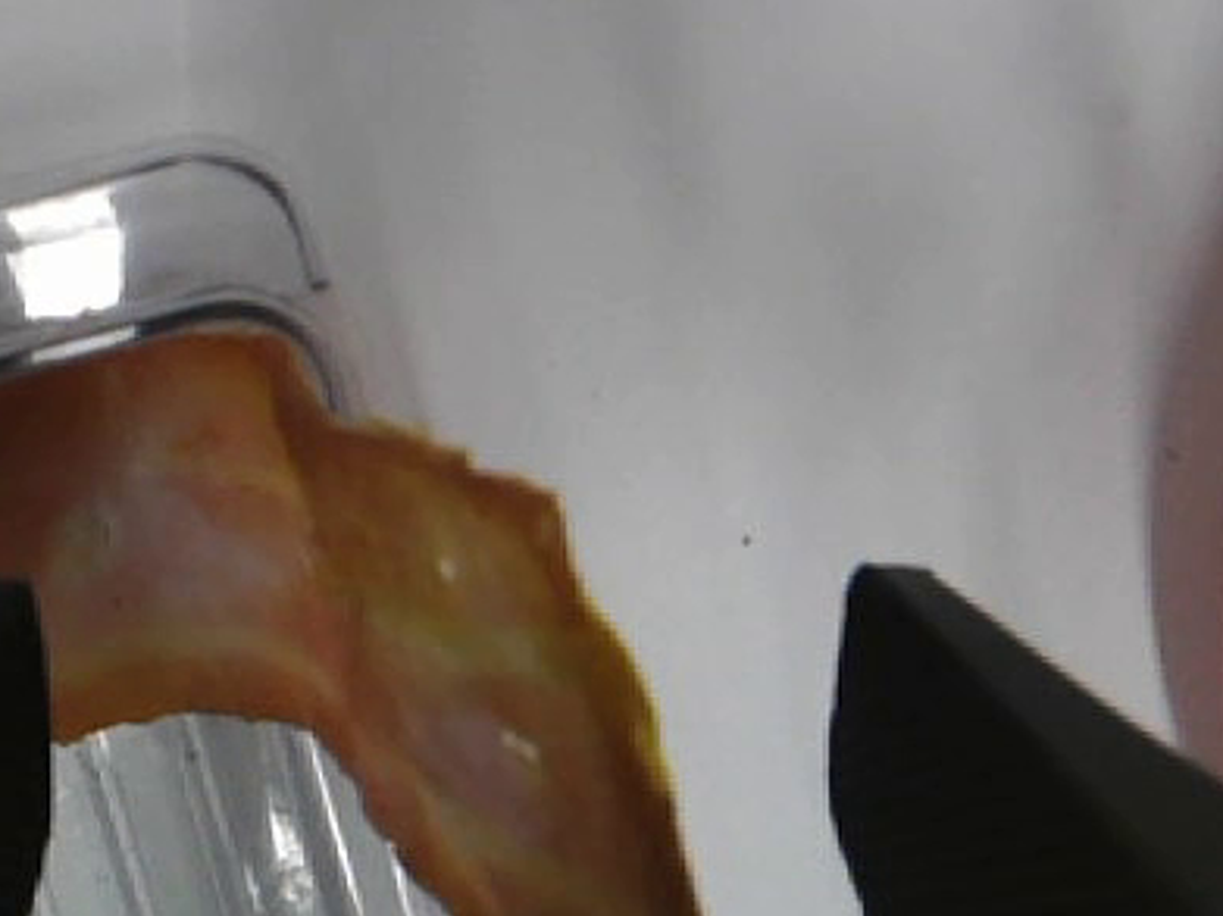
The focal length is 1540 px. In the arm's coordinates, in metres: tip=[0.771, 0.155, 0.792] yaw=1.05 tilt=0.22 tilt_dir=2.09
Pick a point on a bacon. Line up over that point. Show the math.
Bacon: pixel (242, 551)
Where the gripper would land: (433, 683)
Gap right in the picture ≈ -0.014 m
Gap up in the picture ≈ -0.007 m, after correcting for the viewing angle (in raw pixels, the point is above the landing spot)
Picture right, in the arm's axes = (cos(yaw), sin(yaw)) = (cos(1.05), sin(1.05)) = (0.498, 0.867)
Picture up, in the arm's axes = (-sin(yaw), cos(yaw)) = (-0.867, 0.498)
Move = gap right × picture right + gap up × picture up = -0.014 × (0.498, 0.867) + (-0.007) × (-0.867, 0.498) = (-0.001, -0.016) m
New position = tip + move = (0.771, 0.155) + (-0.001, -0.016) = (0.770, 0.139) m
Length of the move = √((-0.001)² + (-0.016)²) = 0.016 m
Already lined up (within 0.02 m)? 0.016 < 0.02, so yes
